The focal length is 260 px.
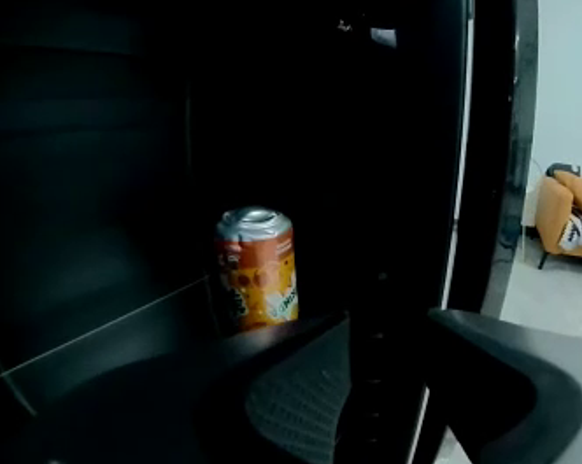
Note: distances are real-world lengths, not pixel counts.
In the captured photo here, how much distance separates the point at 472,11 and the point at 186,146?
34.0cm

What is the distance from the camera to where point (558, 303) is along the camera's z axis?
901mm

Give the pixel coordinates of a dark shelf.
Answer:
(113, 335)

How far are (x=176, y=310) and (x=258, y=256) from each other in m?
0.212

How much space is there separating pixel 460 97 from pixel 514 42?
6.0 centimetres

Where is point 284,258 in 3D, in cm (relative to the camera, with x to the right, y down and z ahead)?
(-0.5, 2.2, 22.6)

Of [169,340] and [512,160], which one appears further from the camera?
[169,340]

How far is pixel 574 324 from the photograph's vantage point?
76.5 cm

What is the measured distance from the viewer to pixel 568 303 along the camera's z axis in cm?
87.1

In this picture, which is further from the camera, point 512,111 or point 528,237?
point 528,237

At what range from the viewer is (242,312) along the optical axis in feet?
0.757

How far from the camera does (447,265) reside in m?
0.190

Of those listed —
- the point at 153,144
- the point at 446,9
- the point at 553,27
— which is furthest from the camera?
the point at 553,27

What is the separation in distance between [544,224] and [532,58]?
70.52 inches

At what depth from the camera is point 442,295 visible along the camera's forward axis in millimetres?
201

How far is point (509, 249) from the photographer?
0.171 m

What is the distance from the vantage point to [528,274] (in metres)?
1.161

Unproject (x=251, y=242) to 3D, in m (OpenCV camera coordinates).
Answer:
(-0.030, 0.008, 0.210)
